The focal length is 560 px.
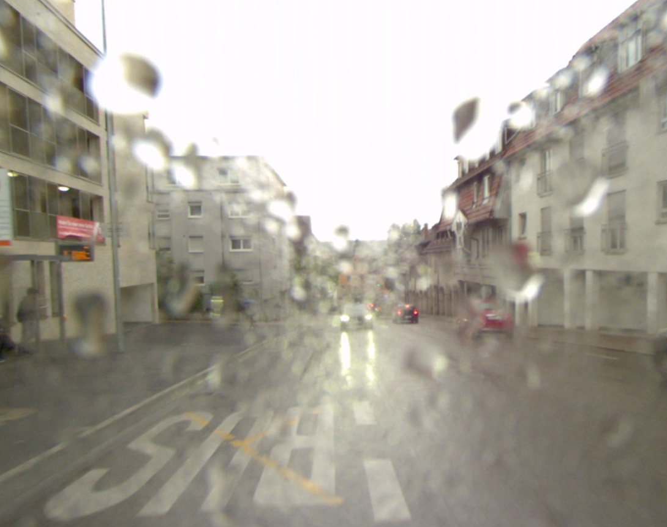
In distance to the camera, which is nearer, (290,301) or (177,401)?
(177,401)

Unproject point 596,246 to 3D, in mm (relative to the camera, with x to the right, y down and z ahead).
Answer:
(10198, -640, 20720)

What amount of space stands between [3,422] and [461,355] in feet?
34.6

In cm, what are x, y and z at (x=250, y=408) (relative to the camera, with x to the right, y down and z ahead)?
(-126, 230, 877)

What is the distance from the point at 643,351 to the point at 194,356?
12.6 m

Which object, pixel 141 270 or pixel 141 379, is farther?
pixel 141 270

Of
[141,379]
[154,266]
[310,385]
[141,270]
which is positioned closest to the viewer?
[310,385]

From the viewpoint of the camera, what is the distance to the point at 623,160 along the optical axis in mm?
18838

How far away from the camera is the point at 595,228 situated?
68.4ft

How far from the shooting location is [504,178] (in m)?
30.5

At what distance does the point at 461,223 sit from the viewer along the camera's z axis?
39345 mm

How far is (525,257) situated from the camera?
28322mm

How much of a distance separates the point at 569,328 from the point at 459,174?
24.1m

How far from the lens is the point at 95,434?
682 cm

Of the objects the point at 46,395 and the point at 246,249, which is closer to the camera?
the point at 46,395

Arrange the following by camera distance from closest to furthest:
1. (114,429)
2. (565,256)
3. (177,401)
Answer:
(114,429) → (177,401) → (565,256)

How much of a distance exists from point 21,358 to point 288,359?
6953 millimetres

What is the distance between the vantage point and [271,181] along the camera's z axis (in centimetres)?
5274

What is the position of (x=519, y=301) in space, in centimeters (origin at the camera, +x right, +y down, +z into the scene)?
(1020, 207, 2941)

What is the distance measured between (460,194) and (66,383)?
3493 centimetres

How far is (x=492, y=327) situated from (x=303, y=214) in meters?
61.1

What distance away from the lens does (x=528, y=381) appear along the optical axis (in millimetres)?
9792

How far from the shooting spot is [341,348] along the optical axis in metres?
19.0
